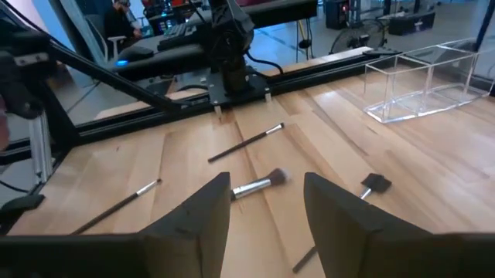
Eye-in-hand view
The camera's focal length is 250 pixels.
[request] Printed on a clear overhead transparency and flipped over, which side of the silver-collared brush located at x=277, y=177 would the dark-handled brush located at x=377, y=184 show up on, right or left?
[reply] left
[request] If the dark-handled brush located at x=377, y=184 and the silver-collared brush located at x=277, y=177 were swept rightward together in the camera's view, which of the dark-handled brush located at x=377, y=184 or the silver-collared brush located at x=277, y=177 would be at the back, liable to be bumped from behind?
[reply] the silver-collared brush
